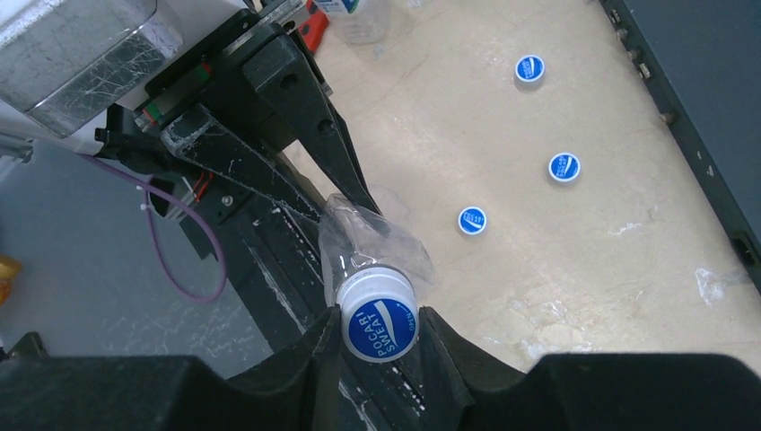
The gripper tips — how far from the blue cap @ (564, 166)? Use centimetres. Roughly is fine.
around 31 cm

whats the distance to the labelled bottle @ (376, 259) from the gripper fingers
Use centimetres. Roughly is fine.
around 3 cm

